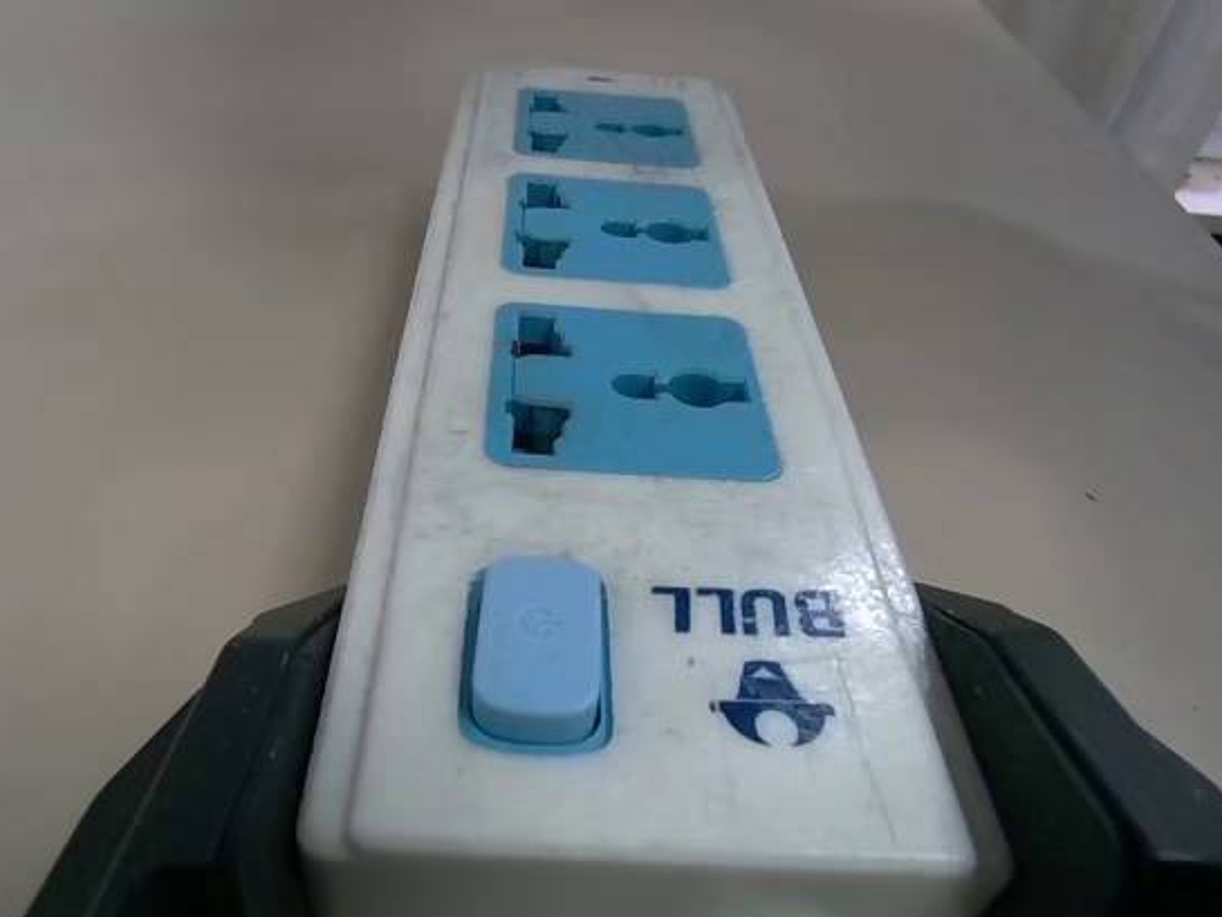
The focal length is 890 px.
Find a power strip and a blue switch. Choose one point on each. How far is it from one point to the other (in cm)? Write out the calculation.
Power strip: pixel (642, 752), depth ≈ 7.2 cm
Blue switch: pixel (537, 655), depth ≈ 7.5 cm
Gap in the image plane ≈ 1.1 cm
Depth gap = 7.5 − 7.2 = 0.3 cm
Straight-line distance = √(gap in the image plane² + depth gap²) = √(1.1² + 0.3²) = 1.1 cm
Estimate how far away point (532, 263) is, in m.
0.141
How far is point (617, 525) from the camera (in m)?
0.091
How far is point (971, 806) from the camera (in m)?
0.071
